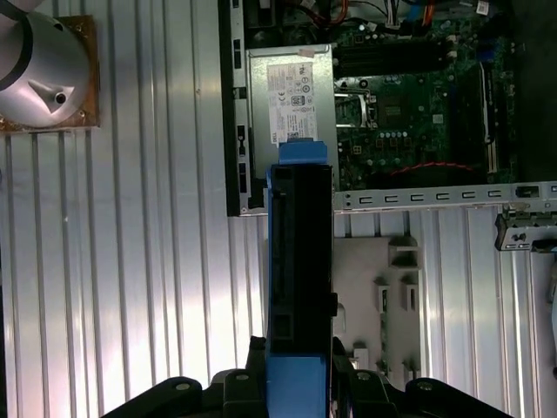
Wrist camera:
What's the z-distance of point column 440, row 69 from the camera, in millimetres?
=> 445 mm
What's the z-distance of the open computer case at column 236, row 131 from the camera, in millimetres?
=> 305 mm
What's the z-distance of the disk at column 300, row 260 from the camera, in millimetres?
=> 127 mm
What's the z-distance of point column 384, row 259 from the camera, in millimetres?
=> 459 mm
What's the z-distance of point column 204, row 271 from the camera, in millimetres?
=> 477 mm
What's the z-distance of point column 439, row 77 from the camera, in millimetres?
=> 446 mm
